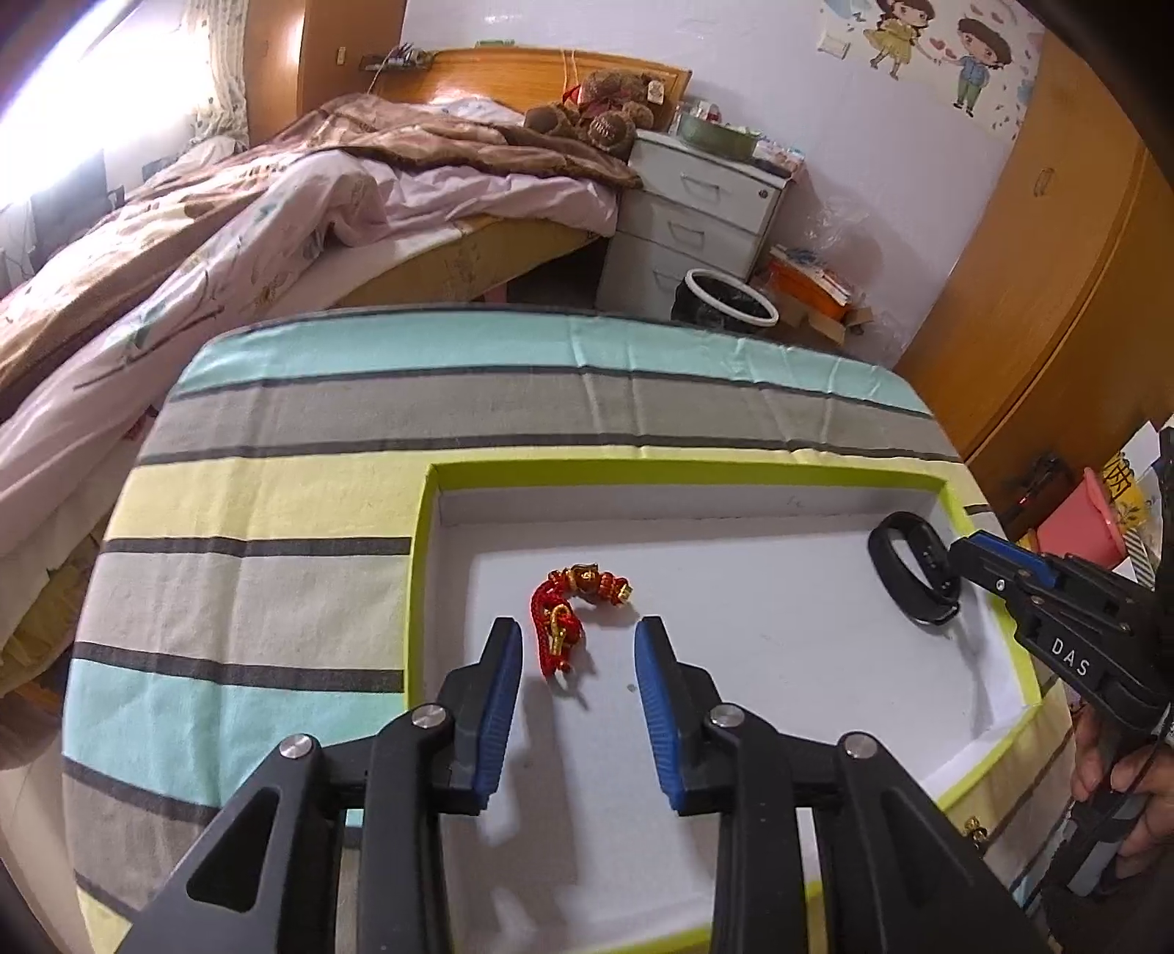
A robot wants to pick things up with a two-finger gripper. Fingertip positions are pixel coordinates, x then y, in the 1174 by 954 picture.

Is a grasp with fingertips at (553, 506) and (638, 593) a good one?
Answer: No

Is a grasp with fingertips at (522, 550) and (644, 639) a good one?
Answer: Yes

